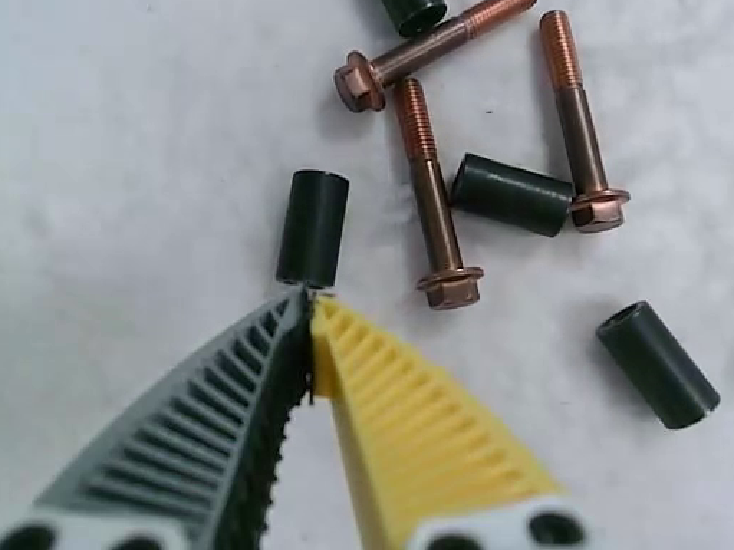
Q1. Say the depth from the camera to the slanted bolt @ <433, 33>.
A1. 21.1 centimetres

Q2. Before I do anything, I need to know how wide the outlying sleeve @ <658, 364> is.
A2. 1.8 centimetres

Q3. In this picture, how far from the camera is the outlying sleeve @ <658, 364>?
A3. 18.6 centimetres

